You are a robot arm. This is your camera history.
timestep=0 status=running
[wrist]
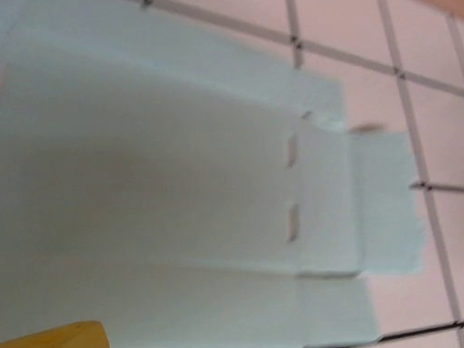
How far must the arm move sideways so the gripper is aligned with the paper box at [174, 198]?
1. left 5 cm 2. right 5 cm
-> 1. left 5 cm
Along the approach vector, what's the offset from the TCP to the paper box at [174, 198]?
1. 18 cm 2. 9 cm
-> 2. 9 cm
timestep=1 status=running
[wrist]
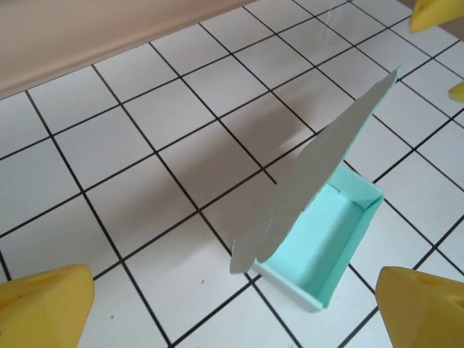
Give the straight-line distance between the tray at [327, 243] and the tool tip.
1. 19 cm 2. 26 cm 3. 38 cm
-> 2. 26 cm
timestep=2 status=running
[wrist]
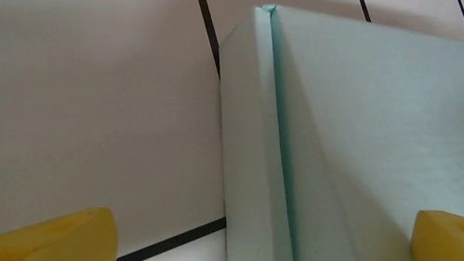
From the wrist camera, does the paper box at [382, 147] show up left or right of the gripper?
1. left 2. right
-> 2. right
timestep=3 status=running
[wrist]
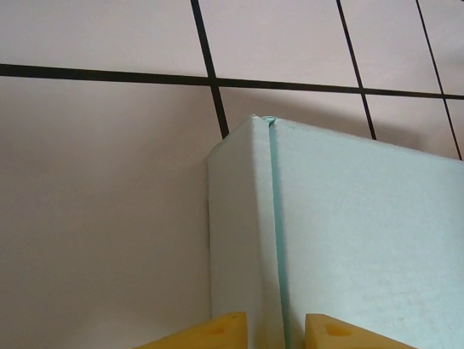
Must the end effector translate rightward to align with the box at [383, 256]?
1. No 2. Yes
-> 2. Yes
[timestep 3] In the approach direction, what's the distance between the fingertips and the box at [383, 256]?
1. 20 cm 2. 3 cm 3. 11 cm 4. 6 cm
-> 2. 3 cm
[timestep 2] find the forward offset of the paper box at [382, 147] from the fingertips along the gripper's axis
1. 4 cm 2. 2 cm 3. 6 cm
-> 2. 2 cm
